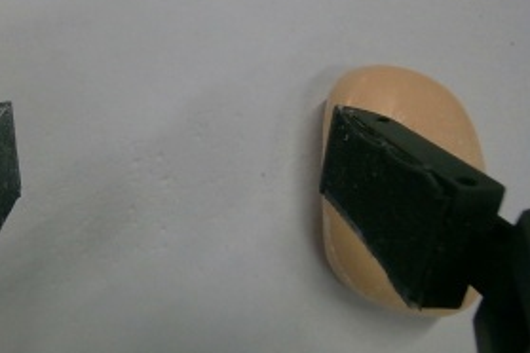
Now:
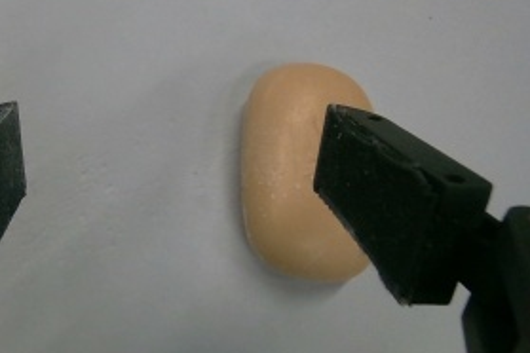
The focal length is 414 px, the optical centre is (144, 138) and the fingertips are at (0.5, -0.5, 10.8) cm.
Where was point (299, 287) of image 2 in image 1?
[389, 319]
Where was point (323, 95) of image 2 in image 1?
[410, 101]
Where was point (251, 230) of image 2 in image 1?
[334, 244]
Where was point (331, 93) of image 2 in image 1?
[418, 100]
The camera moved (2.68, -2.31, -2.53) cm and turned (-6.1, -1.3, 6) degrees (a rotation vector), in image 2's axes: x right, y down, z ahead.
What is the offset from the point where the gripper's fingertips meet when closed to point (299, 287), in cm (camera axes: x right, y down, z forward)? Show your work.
Same point in image 1: (389, 319)
Lens distortion: small
Without the rotation = (389, 319) rotated by (6.1, 1.3, -6) degrees = (408, 245)
Parallax in x = 408 - 299 = 109 px
Pixels from centre = 408 - 144 = 264 px
Depth = (focal length * move right - pixels from centre * move ahead) / parallax = (414 * 2.68 - 264 * (-2.53)) / 109 = (1109.52 - (-667.92)) / 109 = 1777.44 / 109 = 16.3 cm
Right of the camera = (x - centre x) * depth / focal length = (299 - 144) * 16.3 / 414 = 6.1 cm
Down from the camera = (y - centre y) * depth / focal length = (287 - 138) * 16.3 / 414 = 5.9 cm
Offset = (right, down, depth) - fingertips = (6.1, 5.9, 16.3) - (0.5, -0.5, 10.8) = (5.6, 6.4, 5.5) cm
Would closing now pinch that exact spot? no
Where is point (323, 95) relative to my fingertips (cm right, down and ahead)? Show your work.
Same point in image 1: (410, 101)
Lens distortion: small
Without the rotation = (410, 101) rotated by (6.1, 1.3, -6) degrees = (421, 26)
Parallax in x = 421 - 323 = 98 px
Pixels from centre = 421 - 144 = 277 px
Depth = (focal length * move right - pixels from centre * move ahead) / parallax = (414 * 2.68 - 277 * (-2.53)) / 98 = (1109.52 - (-700.81)) / 98 = 1810.33 / 98 = 18.5 cm
Right of the camera = (x - centre x) * depth / focal length = (323 - 144) * 18.5 / 414 = 8.0 cm
Down from the camera = (y - centre y) * depth / focal length = (95 - 138) * 18.5 / 414 = -1.9 cm
Offset = (right, down, depth) - fingertips = (8.0, -1.9, 18.5) - (0.5, -0.5, 10.8) = (7.5, -1.4, 7.7) cm
Would closing now pinch that exact spot? no
